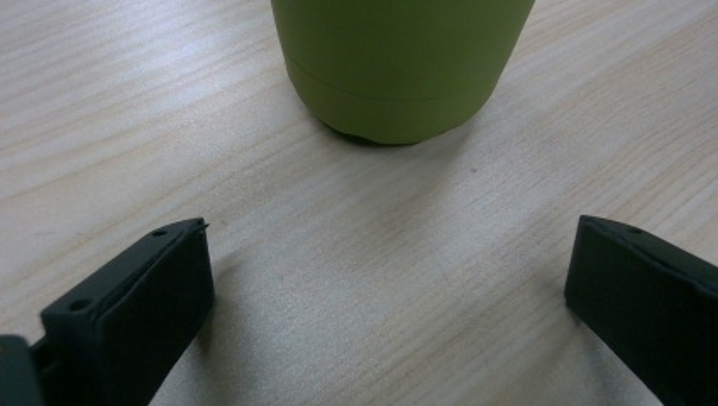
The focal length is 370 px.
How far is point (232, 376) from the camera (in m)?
0.088
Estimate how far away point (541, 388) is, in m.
0.088
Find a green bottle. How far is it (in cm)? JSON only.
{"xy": [395, 61], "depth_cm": 8.5}
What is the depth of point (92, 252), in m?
0.102
